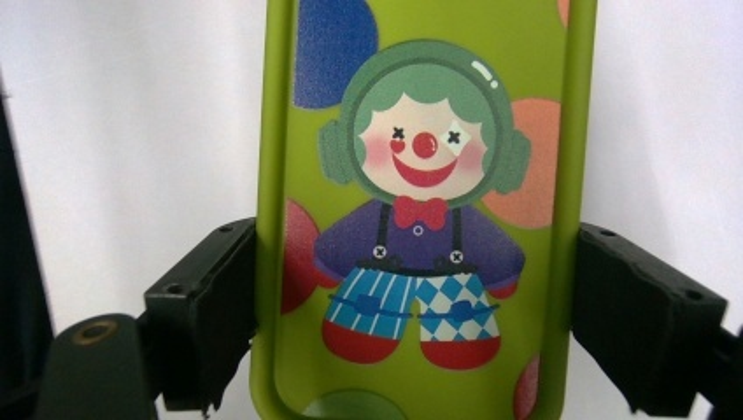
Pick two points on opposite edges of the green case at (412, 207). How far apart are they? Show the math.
Actual span ≈ 6.4 cm
Edges: (258, 201), (577, 215)
Apparent span = √((577 − 258)² + (215 − 201)²) = 319 px
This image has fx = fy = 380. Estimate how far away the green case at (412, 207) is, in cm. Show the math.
Distance from the camera = focal length × actual span ÷ apparent span = 380 × 6.4 ÷ 319 = 7.6 cm
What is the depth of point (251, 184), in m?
0.172
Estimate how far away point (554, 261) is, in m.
0.076
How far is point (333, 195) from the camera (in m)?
0.077
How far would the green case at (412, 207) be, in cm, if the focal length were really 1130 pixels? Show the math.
Distance from the camera = focal length × actual span ÷ apparent span = 1130 × 6.4 ÷ 319 = 22.7 cm
